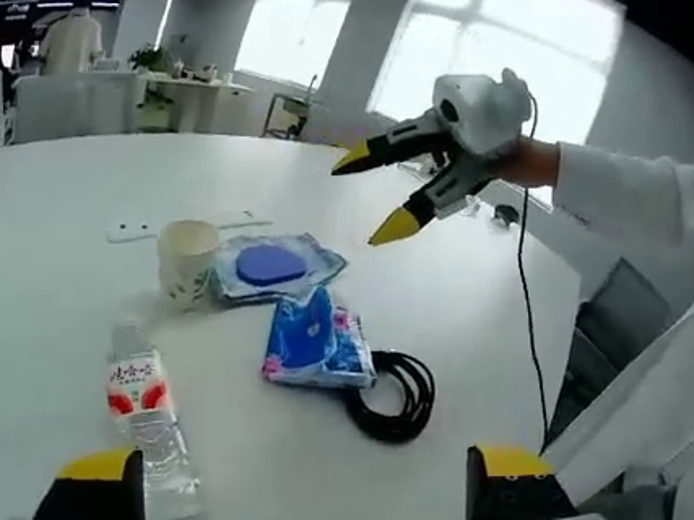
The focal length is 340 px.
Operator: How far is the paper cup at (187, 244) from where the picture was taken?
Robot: ~338 millimetres
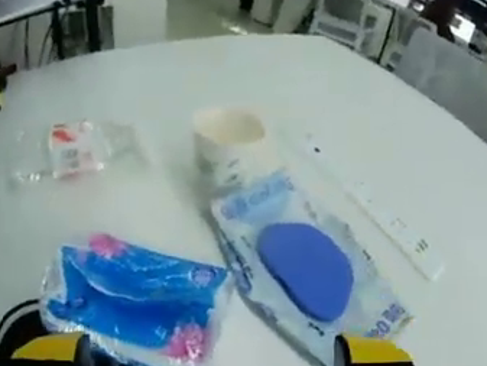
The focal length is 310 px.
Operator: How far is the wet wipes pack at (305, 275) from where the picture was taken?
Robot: ~260 millimetres
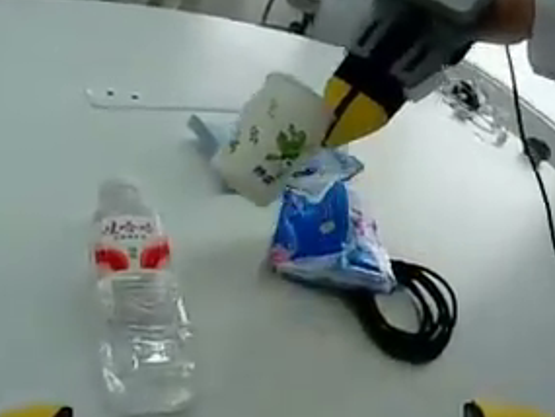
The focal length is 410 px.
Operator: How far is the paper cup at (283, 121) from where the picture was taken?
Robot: ~269 millimetres
